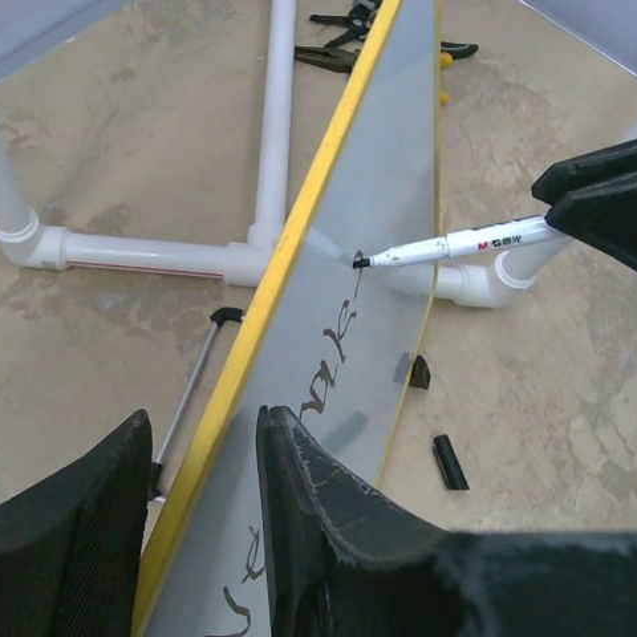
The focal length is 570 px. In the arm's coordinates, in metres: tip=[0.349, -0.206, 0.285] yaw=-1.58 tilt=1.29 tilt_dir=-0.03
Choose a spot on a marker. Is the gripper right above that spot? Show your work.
Marker: at (527, 231)
Where the gripper would land: (214, 417)
Error right in the image ≈ 0.109 m
Error up in the image ≈ 0.074 m
Image right, in the arm's axes = (cos(yaw), sin(yaw)) = (cos(-1.58), sin(-1.58)) = (-0.009, -1.000)
Image up, in the arm's axes = (-sin(yaw), cos(yaw)) = (1.000, -0.009)
Move = error right · image right + error up · image up = 0.109 · (-0.009, -1.000) + 0.074 · (1.000, -0.009) = (0.073, -0.110) m
New position = tip + move = (0.349, -0.206) + (0.073, -0.110) = (0.422, -0.316) m
Length of the move = √(0.073² + (-0.110)²) = 0.132 m
Lined up (within 0.02 m)? 0.132 ≥ 0.02, so no
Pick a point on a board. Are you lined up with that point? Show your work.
Board: at (332, 331)
Where the gripper would land: (214, 417)
Error right in the image ≈ 0.043 m
Error up in the image ≈ 0.046 m
Image right, in the arm's axes = (cos(yaw), sin(yaw)) = (cos(-1.58), sin(-1.58)) = (-0.009, -1.000)
Image up, in the arm's axes = (-sin(yaw), cos(yaw)) = (1.000, -0.009)
Move = error right · image right + error up · image up = 0.043 · (-0.009, -1.000) + 0.046 · (1.000, -0.009) = (0.046, -0.043) m
New position = tip + move = (0.349, -0.206) + (0.046, -0.043) = (0.395, -0.249) m
Length of the move = √(0.046² + (-0.043)²) = 0.063 m
Lined up (within 0.02 m)? 0.063 ≥ 0.02, so no
